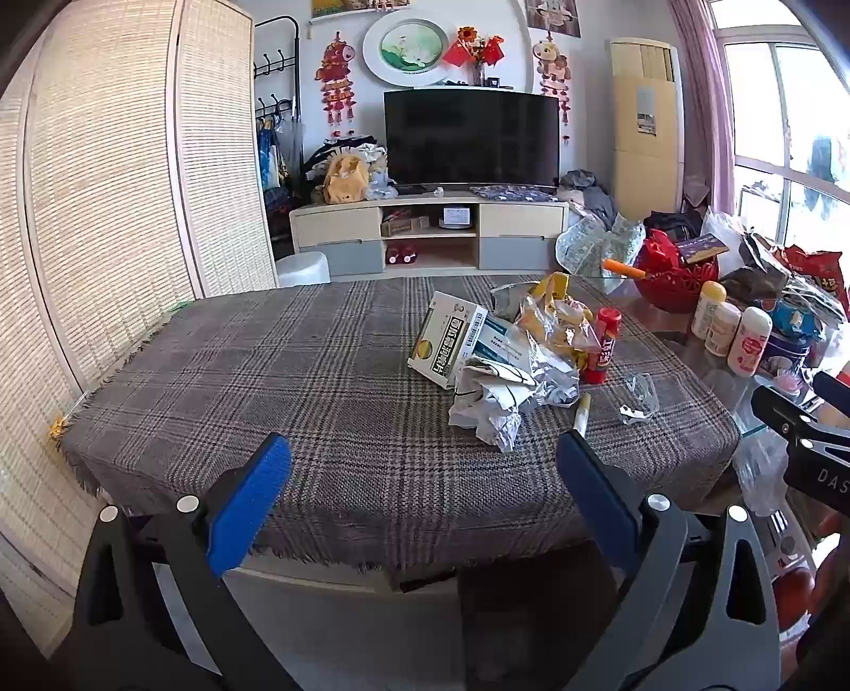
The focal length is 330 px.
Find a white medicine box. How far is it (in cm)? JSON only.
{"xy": [447, 340], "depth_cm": 37.1}
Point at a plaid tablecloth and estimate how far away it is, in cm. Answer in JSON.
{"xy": [277, 372], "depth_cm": 41.3}
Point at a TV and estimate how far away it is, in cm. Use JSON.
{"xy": [473, 138], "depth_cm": 170.6}
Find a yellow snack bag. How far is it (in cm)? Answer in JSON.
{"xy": [558, 314], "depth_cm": 35.7}
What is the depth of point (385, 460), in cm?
28.7
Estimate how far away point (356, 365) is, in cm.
42.4
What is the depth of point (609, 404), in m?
0.331
